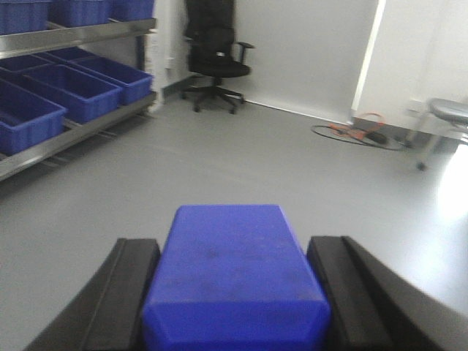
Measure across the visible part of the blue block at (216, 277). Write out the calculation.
True size ≈ 4.0 cm
Opposite edges: (154, 277), (316, 277)
Apparent size = 316 − 154 = 162 px
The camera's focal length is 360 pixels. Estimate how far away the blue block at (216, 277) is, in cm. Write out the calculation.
Depth = focal length × true size ÷ apparent size = 360 × 4.0 ÷ 162 = 8.9 cm
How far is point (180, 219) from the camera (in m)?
0.11
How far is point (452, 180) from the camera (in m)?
2.49
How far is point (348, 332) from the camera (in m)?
0.08
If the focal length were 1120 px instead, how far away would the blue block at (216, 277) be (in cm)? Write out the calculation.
Depth = focal length × true size ÷ apparent size = 1120 × 4.0 ÷ 162 = 27.7 cm
